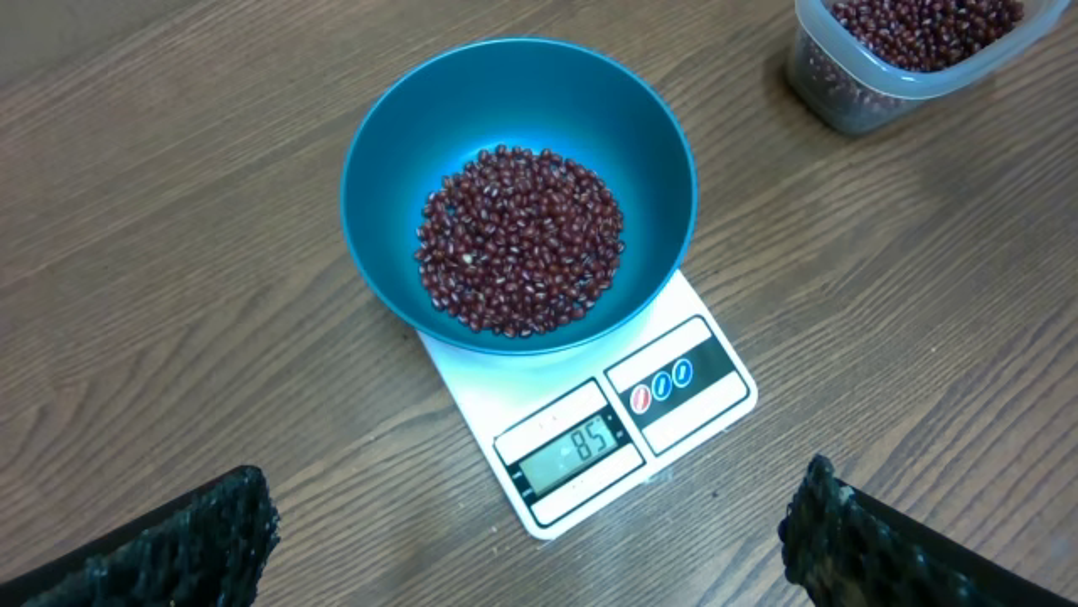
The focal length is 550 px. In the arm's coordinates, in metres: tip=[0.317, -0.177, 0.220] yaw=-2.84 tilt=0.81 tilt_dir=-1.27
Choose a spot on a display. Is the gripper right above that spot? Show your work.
Display: at (551, 464)
Where the gripper would land: (538, 503)
Gap right in the picture: about 0.007 m
Gap up in the picture: about 0.021 m
Picture right, in the arm's axes = (cos(yaw), sin(yaw)) = (cos(-2.84), sin(-2.84)) = (-0.955, -0.297)
Picture up, in the arm's axes = (-sin(yaw), cos(yaw)) = (0.297, -0.955)
Move = gap right * picture right + gap up * picture up = 0.007 * (-0.955, -0.297) + 0.021 * (0.297, -0.955) = (0.000, -0.022) m
Goal = tip + move = (0.317, -0.177) + (0.000, -0.022) = (0.317, -0.199) m
Distance to move = sqrt(0.000^2 + (-0.022)^2) = 0.022 m
Lined up (within 0.02 m)? 0.022 >= 0.02, so no
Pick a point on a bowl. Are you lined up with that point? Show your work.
Bowl: at (533, 93)
Where the gripper would land: (538, 503)
Gap right in the picture: about -0.005 m
Gap up in the picture: about 0.218 m
Picture right, in the arm's axes = (cos(yaw), sin(yaw)) = (cos(-2.84), sin(-2.84)) = (-0.955, -0.297)
Picture up, in the arm's axes = (-sin(yaw), cos(yaw)) = (0.297, -0.955)
Move = gap right * picture right + gap up * picture up = -0.005 * (-0.955, -0.297) + 0.218 * (0.297, -0.955) = (0.070, -0.207) m
Goal = tip + move = (0.317, -0.177) + (0.070, -0.207) = (0.387, -0.384) m
Distance to move = sqrt(0.070^2 + (-0.207)^2) = 0.219 m
Lined up (within 0.02 m)? 0.219 >= 0.02, so no
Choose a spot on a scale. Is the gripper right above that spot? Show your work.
Scale: at (585, 415)
Where the gripper would land: (538, 503)
Gap right in the picture: about 0.026 m
Gap up in the picture: about 0.047 m
Picture right, in the arm's axes = (cos(yaw), sin(yaw)) = (cos(-2.84), sin(-2.84)) = (-0.955, -0.297)
Picture up, in the arm's axes = (-sin(yaw), cos(yaw)) = (0.297, -0.955)
Move = gap right * picture right + gap up * picture up = 0.026 * (-0.955, -0.297) + 0.047 * (0.297, -0.955) = (-0.011, -0.053) m
Goal = tip + move = (0.317, -0.177) + (-0.011, -0.053) = (0.306, -0.230) m
Distance to move = sqrt((-0.011)^2 + (-0.053)^2) = 0.054 m
Lined up (within 0.02 m)? 0.054 >= 0.02, so no
